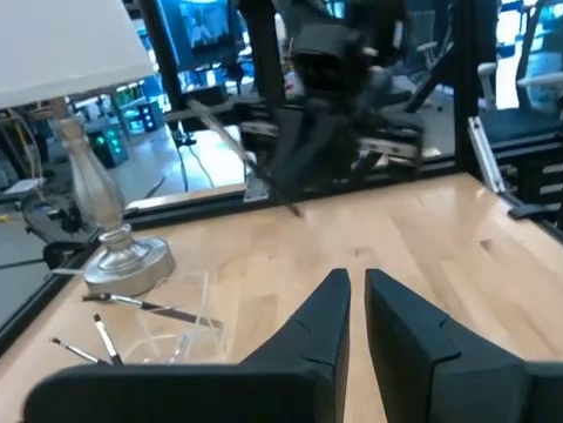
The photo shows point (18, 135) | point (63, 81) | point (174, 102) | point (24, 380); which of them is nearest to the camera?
point (63, 81)

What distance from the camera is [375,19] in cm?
32.6

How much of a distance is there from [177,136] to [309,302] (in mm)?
1260

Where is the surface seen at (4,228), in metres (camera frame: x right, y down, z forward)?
(-2.522, 0.157, 3.684)

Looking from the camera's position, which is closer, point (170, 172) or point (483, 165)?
point (483, 165)

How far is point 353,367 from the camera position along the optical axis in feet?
1.185

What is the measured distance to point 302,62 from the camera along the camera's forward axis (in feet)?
1.055

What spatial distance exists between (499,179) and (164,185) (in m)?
3.408

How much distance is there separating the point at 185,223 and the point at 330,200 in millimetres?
287

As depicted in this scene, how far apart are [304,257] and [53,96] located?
35.8 cm

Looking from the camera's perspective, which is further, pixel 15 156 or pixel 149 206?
pixel 15 156

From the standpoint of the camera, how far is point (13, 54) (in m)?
0.402

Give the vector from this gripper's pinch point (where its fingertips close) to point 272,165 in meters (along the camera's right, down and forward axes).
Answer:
(-0.027, -0.059, 0.210)

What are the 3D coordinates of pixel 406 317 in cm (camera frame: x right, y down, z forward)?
(2.4, 2.1, 7.1)

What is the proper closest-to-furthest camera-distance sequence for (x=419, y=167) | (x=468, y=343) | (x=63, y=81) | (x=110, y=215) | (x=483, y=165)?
(x=468, y=343) → (x=419, y=167) → (x=63, y=81) → (x=110, y=215) → (x=483, y=165)

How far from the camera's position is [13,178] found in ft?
13.737

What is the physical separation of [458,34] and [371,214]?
1.123 feet

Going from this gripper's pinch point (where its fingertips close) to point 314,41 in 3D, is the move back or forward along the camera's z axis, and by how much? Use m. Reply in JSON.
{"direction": "forward", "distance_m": 0.204}

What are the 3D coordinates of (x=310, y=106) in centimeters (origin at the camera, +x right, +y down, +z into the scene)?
(2.6, -9.2, 33.4)

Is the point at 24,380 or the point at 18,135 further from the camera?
the point at 18,135

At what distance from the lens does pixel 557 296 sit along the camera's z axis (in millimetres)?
380

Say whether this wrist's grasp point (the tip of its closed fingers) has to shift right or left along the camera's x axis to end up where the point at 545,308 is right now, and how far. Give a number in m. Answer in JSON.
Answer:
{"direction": "right", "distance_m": 0.257}

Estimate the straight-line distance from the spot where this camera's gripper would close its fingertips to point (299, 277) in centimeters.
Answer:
41.7

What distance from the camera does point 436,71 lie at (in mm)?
657

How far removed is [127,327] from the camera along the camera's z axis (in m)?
0.500

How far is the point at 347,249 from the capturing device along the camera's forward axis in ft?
1.824

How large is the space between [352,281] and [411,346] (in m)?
0.432
